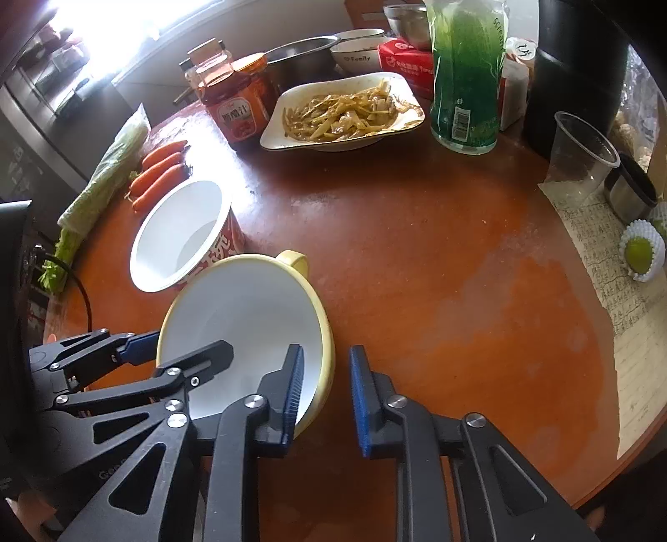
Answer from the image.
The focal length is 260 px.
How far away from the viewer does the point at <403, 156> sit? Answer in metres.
0.214 m.

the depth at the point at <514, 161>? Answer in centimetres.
18.4 cm.

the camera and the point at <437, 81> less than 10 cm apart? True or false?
False.

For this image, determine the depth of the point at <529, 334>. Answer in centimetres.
13.0 cm.

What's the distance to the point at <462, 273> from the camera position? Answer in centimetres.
15.8 cm.

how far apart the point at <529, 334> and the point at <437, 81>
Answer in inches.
8.3 in.

